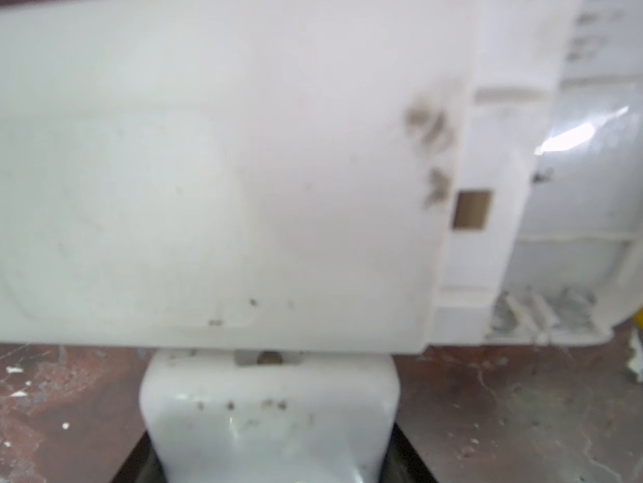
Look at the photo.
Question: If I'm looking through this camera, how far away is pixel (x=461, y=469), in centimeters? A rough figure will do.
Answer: Roughly 11 centimeters from the viewpoint.

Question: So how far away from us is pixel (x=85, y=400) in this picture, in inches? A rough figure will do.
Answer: Around 4 inches.

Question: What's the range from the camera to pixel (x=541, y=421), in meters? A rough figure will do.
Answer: Pixel (x=541, y=421) sits about 0.10 meters away.

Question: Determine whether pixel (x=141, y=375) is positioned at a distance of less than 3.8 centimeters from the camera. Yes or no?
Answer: no

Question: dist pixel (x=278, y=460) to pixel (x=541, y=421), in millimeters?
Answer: I get 69 millimeters.

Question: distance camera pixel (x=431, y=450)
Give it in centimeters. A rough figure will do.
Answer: The depth is 11 centimeters.

